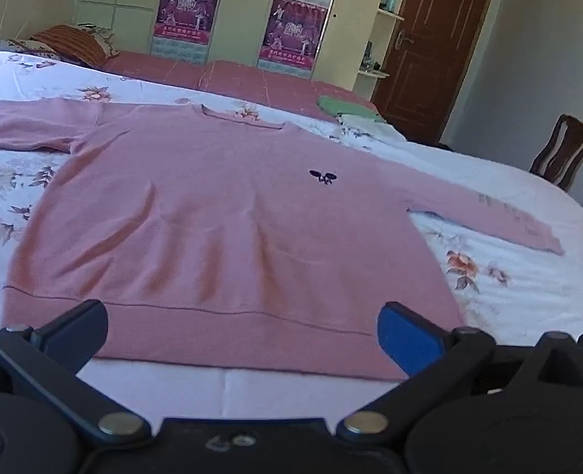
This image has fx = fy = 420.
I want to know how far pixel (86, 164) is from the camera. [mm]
About 482 mm
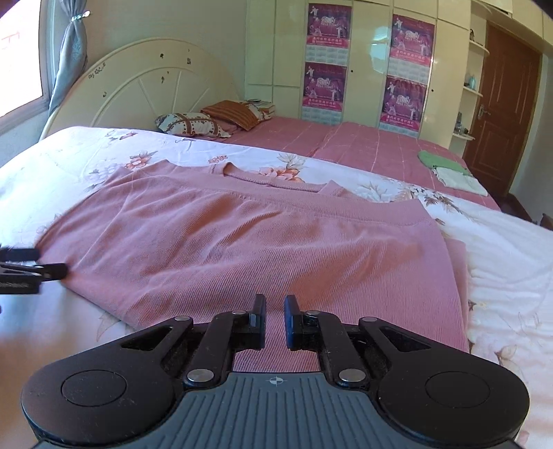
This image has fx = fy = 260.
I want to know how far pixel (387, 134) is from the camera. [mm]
About 1608 mm
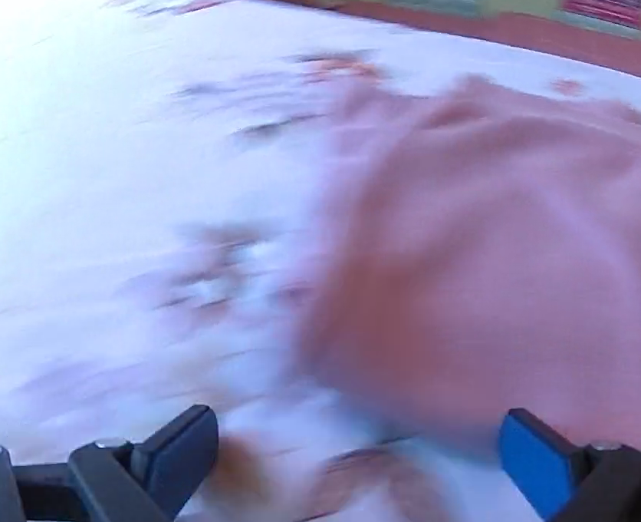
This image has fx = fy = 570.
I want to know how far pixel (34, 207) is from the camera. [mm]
About 232 mm
